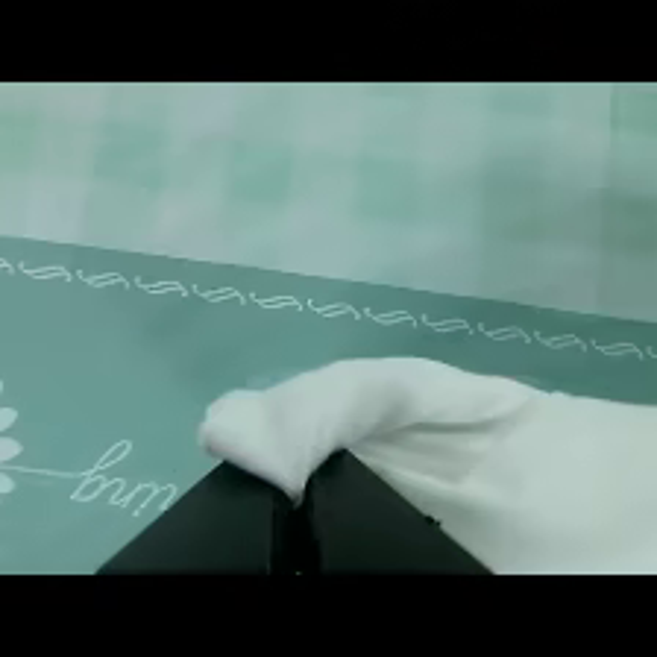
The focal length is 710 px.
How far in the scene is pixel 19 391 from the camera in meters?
0.412

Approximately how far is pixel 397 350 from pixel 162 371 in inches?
5.54

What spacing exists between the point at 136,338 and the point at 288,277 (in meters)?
0.098

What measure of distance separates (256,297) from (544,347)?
176 millimetres

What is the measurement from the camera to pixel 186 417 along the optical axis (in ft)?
1.369

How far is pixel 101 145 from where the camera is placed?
42.8 centimetres

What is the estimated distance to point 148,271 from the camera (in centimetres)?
42.2

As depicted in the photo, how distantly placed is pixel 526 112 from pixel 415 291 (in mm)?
135

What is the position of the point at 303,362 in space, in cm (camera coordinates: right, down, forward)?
(-0.2, 1.3, 42.2)

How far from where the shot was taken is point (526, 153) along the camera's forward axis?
438 millimetres

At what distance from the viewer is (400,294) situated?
1.397 ft

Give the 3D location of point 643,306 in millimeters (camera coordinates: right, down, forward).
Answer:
(205, -20, 428)

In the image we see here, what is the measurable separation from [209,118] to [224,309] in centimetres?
11.8

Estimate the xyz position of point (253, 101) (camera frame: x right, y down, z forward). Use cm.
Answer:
(-3.2, -14.7, 43.3)

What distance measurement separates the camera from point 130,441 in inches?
16.33

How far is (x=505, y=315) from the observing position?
1.399ft

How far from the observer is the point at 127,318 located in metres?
0.419

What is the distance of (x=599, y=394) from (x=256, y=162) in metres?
0.251
